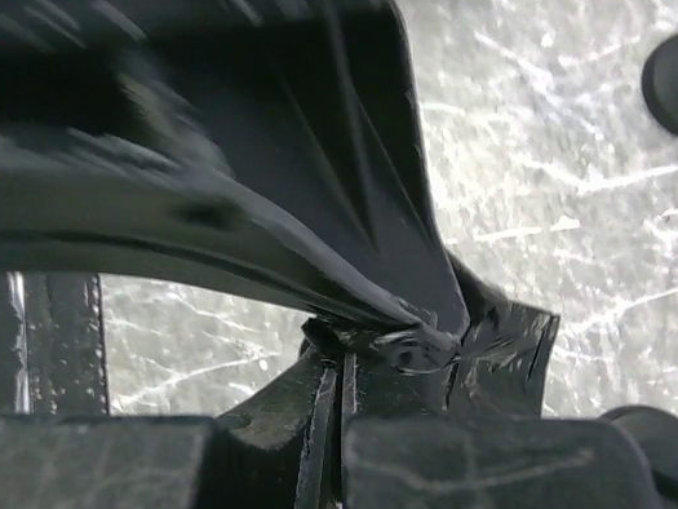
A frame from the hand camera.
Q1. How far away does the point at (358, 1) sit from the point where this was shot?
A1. 9.5 cm, roughly.

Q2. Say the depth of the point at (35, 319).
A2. Somewhere near 44.7 cm.

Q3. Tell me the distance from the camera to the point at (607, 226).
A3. 44.7 cm, roughly.

